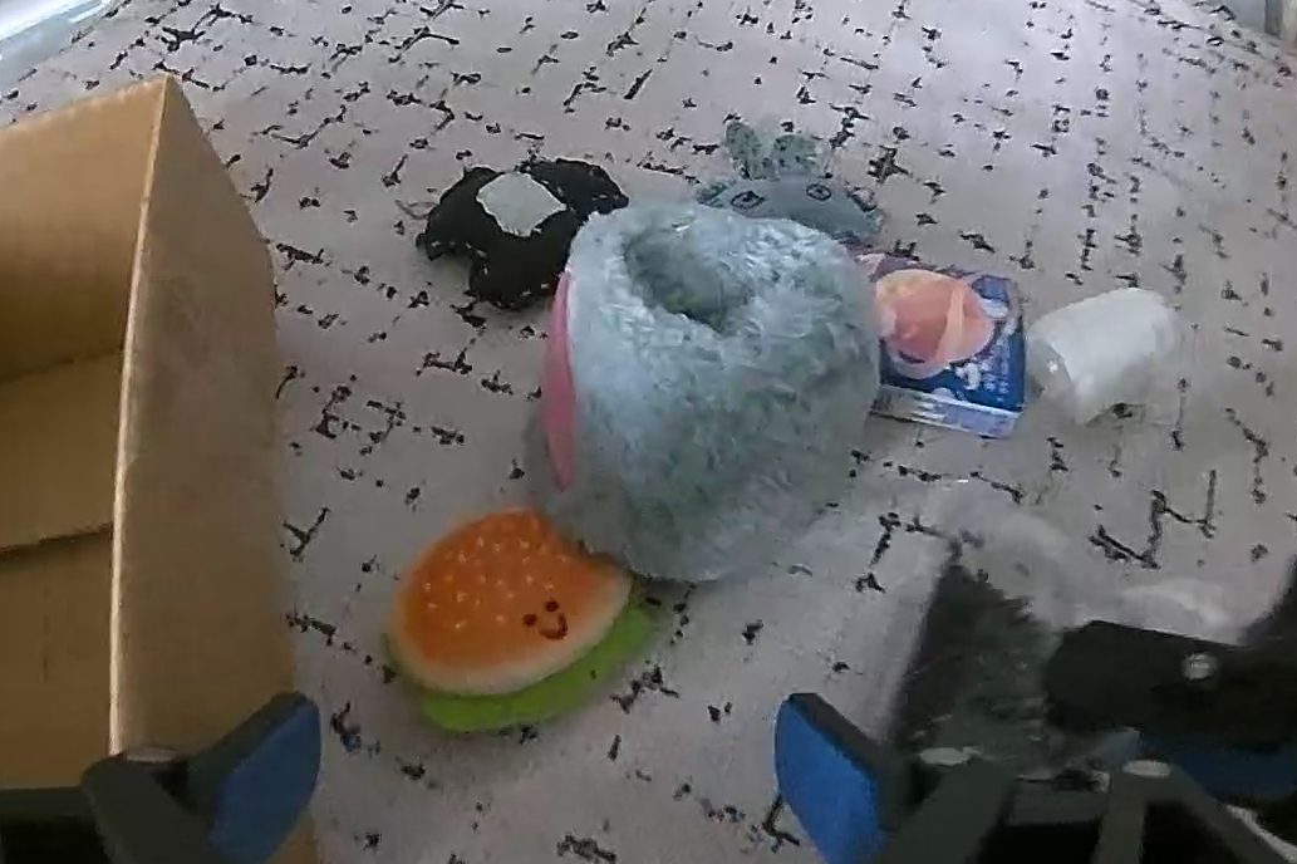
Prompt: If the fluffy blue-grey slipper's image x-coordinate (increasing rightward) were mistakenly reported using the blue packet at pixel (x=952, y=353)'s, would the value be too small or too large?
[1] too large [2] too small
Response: 1

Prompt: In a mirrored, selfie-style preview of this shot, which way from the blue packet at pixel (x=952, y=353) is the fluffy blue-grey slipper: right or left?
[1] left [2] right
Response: 2

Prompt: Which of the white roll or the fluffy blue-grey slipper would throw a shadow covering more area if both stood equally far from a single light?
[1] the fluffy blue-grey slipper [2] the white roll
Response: 1

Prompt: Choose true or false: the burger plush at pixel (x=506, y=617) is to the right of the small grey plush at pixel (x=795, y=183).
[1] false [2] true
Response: 1

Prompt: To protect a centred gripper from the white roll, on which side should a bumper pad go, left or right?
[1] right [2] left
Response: 1

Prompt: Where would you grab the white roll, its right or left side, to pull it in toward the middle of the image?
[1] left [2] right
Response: 1

